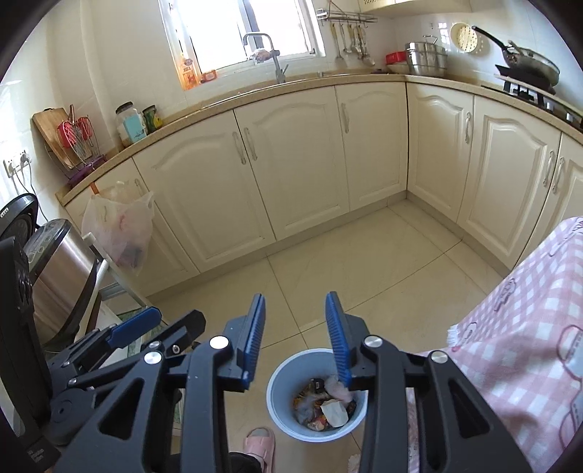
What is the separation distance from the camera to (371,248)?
3.532 ft

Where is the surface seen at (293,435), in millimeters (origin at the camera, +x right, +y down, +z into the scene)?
(-1, 424, 362)

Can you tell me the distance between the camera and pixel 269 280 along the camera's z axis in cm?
106.7

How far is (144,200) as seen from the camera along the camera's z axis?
26.87 inches

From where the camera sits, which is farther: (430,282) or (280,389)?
(430,282)

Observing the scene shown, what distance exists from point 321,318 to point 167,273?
77.9 cm

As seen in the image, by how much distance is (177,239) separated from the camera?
0.927 meters

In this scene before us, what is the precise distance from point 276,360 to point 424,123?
4.166 feet

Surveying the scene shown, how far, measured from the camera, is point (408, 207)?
1.238 m

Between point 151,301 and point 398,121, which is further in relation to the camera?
point 151,301

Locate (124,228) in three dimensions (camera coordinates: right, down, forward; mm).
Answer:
(-628, -58, 659)

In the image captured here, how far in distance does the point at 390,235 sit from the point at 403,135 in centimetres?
55.7

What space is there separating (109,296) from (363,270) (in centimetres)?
104.6

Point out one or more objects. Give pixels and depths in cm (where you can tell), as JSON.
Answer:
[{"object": "pink checked cloth", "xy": [528, 328]}, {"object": "pink slipper", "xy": [260, 442]}, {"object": "steel pot", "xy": [65, 269]}, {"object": "hanging plastic bag", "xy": [116, 229], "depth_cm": 63.9}]

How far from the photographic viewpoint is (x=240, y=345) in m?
0.079

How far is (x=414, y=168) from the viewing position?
110.3cm

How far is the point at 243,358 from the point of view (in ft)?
0.240

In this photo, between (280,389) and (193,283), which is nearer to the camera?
(280,389)
